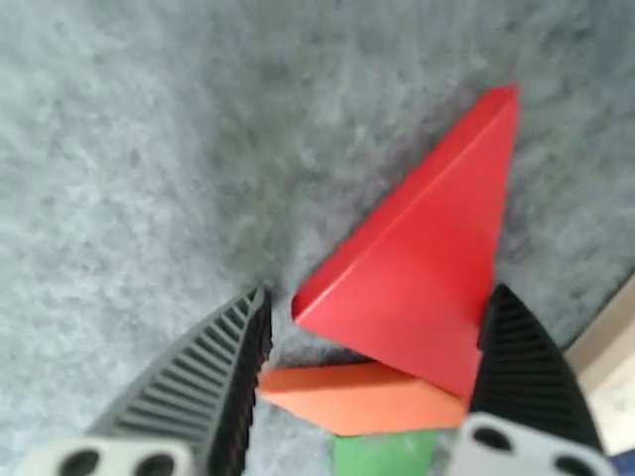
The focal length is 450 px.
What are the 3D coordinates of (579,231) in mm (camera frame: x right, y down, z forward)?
(64, -2, 110)

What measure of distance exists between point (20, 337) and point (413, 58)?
0.384ft

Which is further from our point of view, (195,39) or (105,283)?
(105,283)

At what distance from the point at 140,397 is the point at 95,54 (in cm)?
6.2

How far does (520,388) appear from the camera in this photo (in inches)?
3.33

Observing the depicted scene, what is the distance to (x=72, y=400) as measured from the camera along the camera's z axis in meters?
0.14

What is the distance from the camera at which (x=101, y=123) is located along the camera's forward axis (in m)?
0.08

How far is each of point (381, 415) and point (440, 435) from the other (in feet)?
0.13

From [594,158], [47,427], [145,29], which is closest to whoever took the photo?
[145,29]

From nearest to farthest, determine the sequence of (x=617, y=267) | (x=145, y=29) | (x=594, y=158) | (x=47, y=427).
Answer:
(x=145, y=29)
(x=594, y=158)
(x=617, y=267)
(x=47, y=427)

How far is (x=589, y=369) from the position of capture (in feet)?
0.47

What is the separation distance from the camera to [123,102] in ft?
0.27

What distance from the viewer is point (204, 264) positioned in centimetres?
10.7

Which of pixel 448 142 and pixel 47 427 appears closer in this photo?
pixel 448 142

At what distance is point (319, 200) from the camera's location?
9.8 cm

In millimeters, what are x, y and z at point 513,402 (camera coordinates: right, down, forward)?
(36, 29, 82)

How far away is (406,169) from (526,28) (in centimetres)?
3.3

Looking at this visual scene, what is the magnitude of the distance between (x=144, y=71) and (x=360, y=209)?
51 millimetres

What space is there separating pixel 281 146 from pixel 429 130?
0.03 metres

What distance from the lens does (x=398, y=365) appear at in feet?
0.41

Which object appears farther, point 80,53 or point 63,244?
point 63,244

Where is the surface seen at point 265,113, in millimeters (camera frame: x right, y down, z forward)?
(-10, -24, 85)

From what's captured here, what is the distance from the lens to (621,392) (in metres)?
0.15
